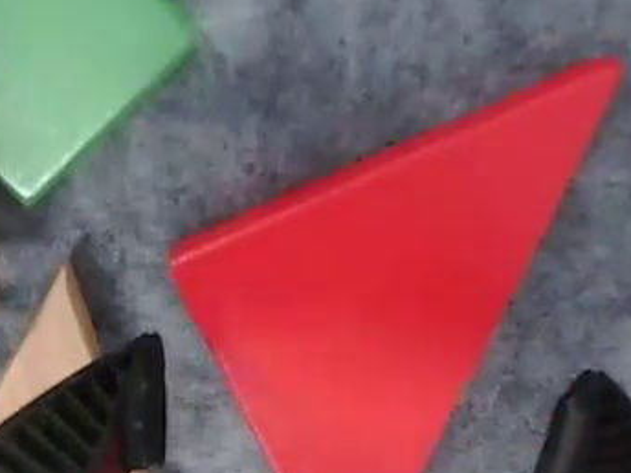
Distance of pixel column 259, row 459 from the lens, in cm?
Close to 14.4 cm.
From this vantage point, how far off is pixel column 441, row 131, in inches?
That's 4.8 in.
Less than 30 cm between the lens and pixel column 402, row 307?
Yep
